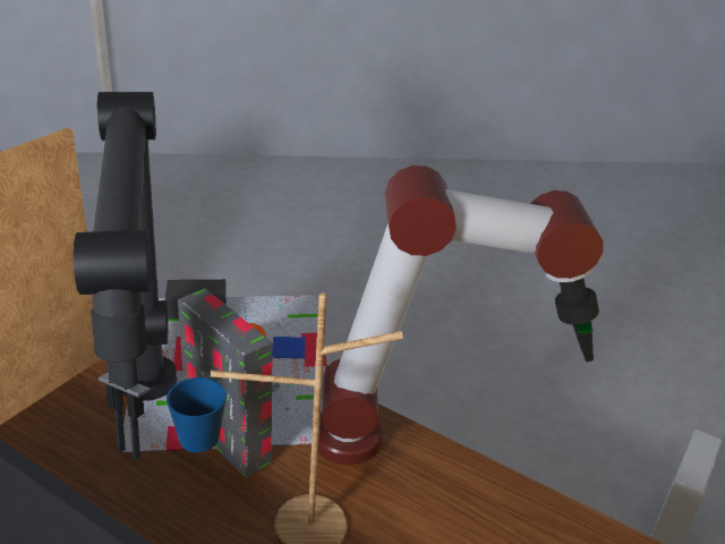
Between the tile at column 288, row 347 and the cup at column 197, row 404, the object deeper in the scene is the tile.
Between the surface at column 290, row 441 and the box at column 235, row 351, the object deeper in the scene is the surface at column 290, row 441.
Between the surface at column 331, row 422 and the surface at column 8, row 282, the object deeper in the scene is the surface at column 8, row 282.
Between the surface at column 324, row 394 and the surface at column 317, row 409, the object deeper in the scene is the surface at column 324, row 394.
